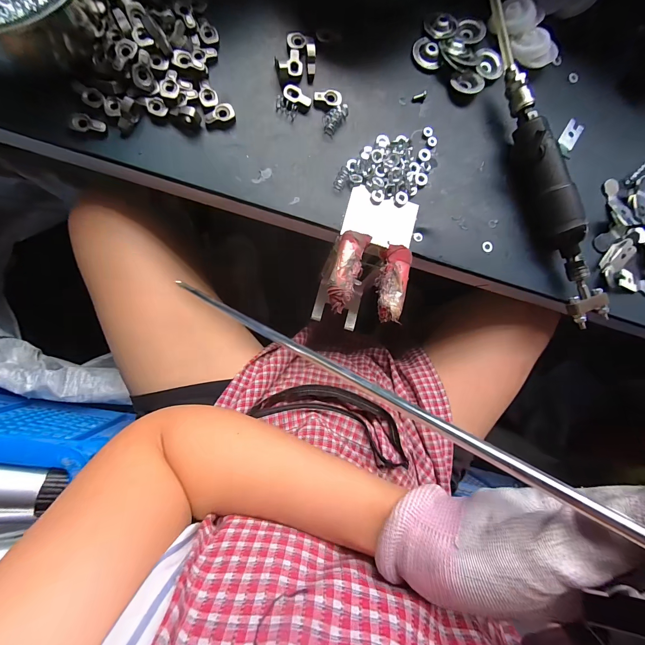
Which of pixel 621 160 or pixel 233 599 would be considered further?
pixel 621 160

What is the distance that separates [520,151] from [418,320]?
0.49 metres

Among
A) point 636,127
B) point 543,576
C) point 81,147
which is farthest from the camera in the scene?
point 636,127

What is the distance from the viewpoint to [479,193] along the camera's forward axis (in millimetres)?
348

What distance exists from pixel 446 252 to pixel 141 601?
35.7 centimetres

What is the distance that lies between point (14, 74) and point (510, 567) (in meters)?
0.49

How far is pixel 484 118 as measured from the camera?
36.0 cm

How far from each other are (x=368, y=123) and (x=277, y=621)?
413 mm

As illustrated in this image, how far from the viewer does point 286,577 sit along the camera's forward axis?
6.48 inches

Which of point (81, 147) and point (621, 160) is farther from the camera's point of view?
point (621, 160)

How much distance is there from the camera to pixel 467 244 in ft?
1.10

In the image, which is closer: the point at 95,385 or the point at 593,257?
the point at 593,257

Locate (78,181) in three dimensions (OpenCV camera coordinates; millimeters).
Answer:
(-403, -232, 496)

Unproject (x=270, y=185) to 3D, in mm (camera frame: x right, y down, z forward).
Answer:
(-53, -141, 311)

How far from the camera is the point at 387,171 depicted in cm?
31.5

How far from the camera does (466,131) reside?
35.0 centimetres

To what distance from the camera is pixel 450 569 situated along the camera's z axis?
14.1 centimetres

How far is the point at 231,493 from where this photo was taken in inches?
8.50

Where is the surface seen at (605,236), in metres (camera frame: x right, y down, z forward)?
(0.341, -0.103, 0.362)

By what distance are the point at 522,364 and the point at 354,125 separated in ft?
1.23

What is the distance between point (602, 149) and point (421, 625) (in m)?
0.56

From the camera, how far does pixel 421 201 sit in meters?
0.33

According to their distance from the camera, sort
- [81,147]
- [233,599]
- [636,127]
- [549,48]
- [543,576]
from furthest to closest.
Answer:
[636,127] > [549,48] > [81,147] > [233,599] > [543,576]
